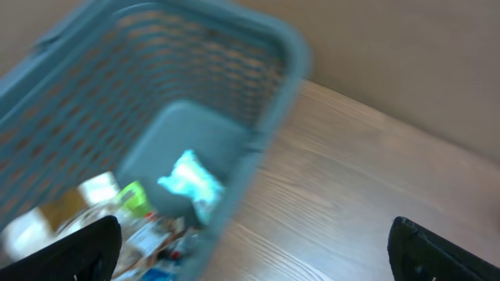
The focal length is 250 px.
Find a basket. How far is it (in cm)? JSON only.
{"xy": [157, 78], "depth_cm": 47.9}
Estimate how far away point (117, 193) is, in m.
0.447
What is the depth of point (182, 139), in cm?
52.2
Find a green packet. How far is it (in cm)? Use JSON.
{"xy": [133, 197], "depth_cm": 44.0}
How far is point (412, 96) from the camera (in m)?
0.532
